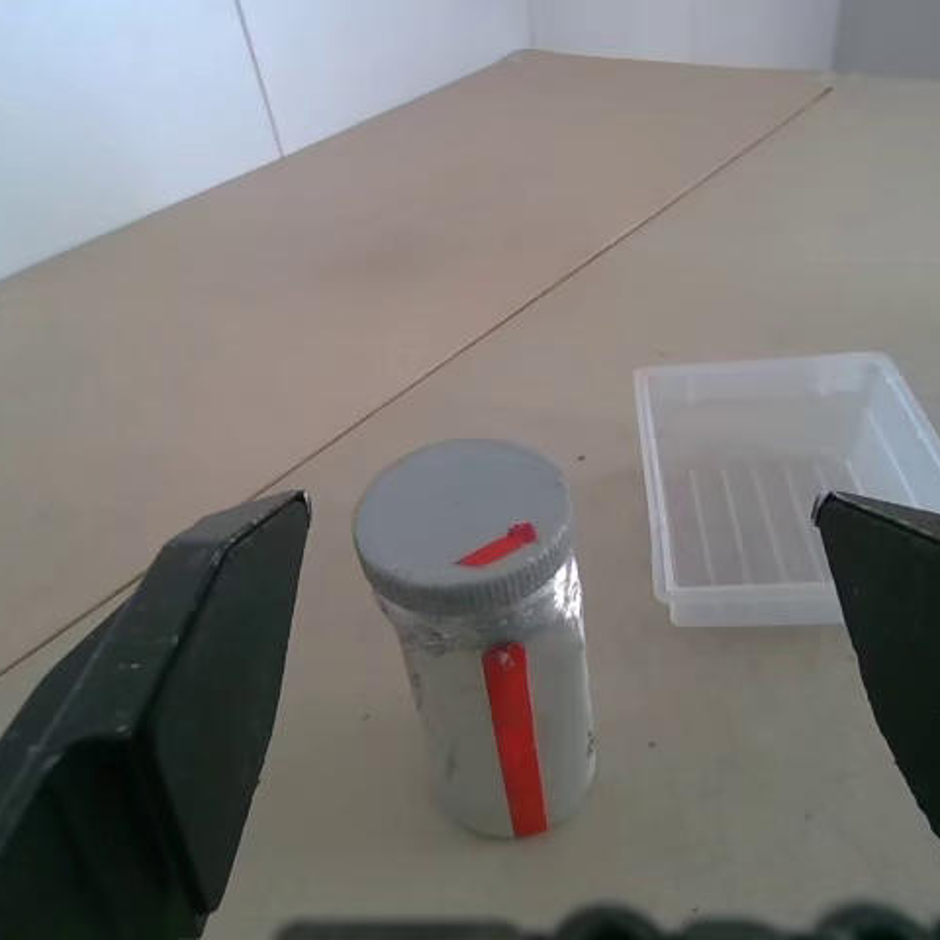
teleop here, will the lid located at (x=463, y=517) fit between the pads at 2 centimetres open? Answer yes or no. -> No.
